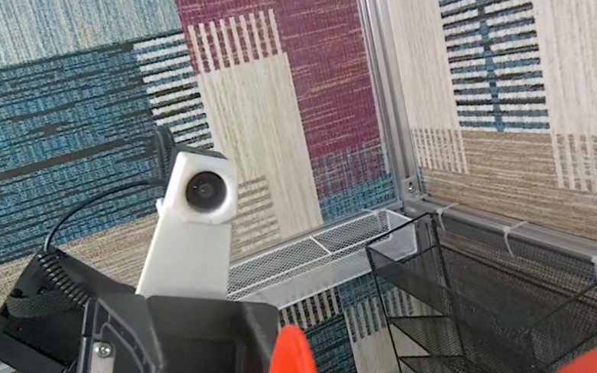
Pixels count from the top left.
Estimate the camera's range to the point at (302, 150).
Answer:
0.820 meters.
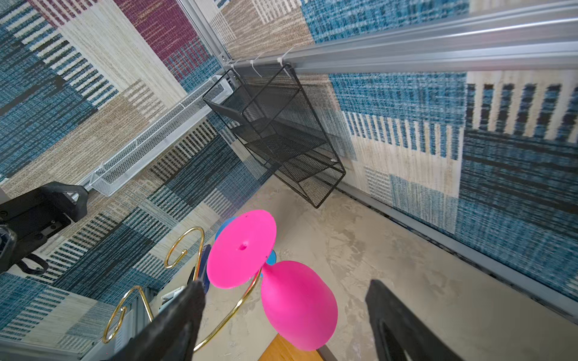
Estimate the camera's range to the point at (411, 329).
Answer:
0.066 meters.
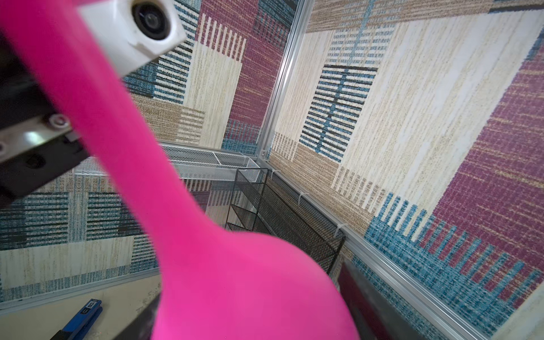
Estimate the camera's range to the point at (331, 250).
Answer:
0.443 meters.
